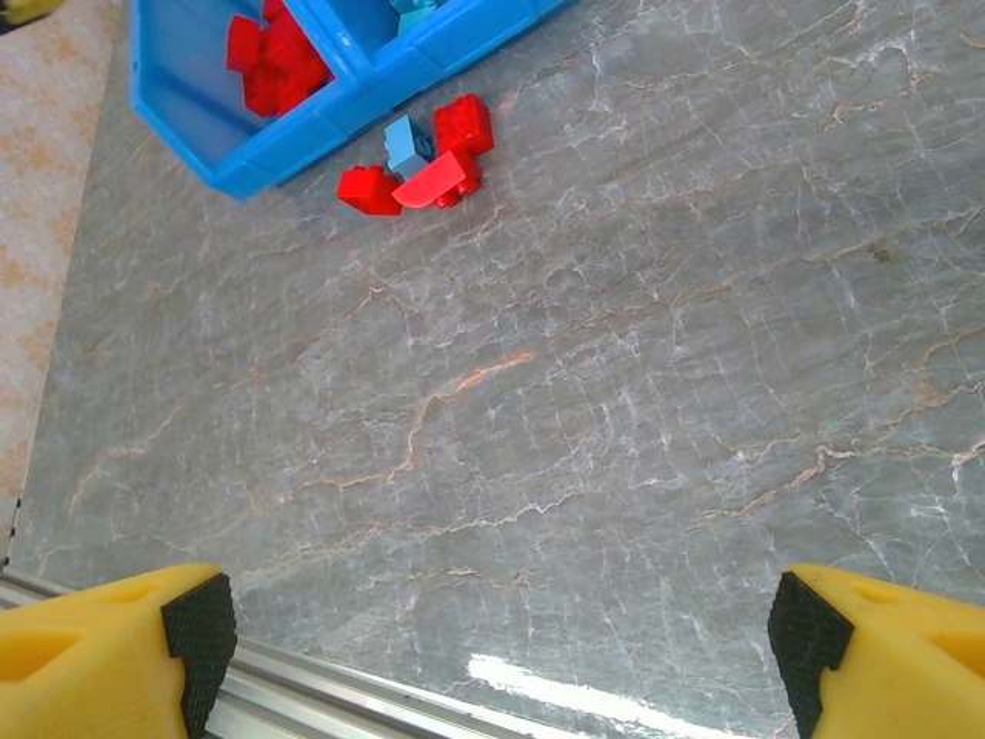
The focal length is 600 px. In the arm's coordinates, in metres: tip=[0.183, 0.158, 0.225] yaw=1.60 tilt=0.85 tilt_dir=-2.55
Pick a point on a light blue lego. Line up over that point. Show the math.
Light blue lego: pixel (411, 150)
Spot straight below the gripper: (744, 534)
Error right in the picture ≈ -0.169 m
Error up in the picture ≈ 0.231 m
Picture right, in the arm's axes = (cos(yaw), sin(yaw)) = (cos(1.60), sin(1.60)) = (-0.029, 1.000)
Picture up, in the arm's axes = (-sin(yaw), cos(yaw)) = (-1.000, -0.029)
Move = error right × picture right + error up × picture up = -0.169 × (-0.029, 1.000) + 0.231 × (-1.000, -0.029) = (-0.226, -0.176) m
New position = tip + move = (0.183, 0.158) + (-0.226, -0.176) = (-0.043, -0.018) m
Distance to move = √((-0.226)² + (-0.176)²) = 0.286 m
Lined up before the move (within 0.02 m)? 0.286 ≥ 0.02, so no
